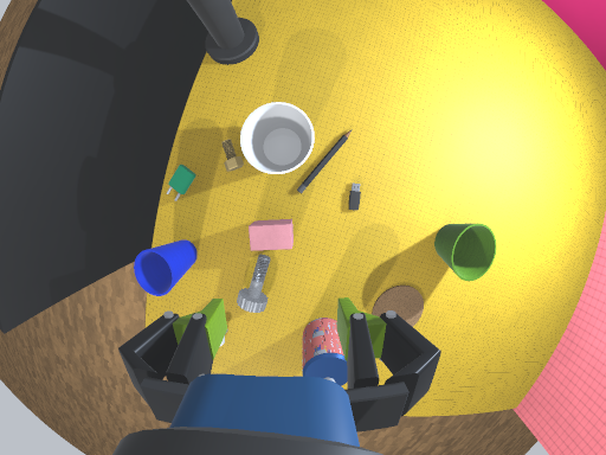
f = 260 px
distance from the can at (323, 351) to the pencil at (323, 161) is roughly 27.3 cm
From the viewpoint of this photo, the bolt at (253, 295) is 39.0 cm away.
The camera is separated from the can at (323, 351) by 33.3 cm.
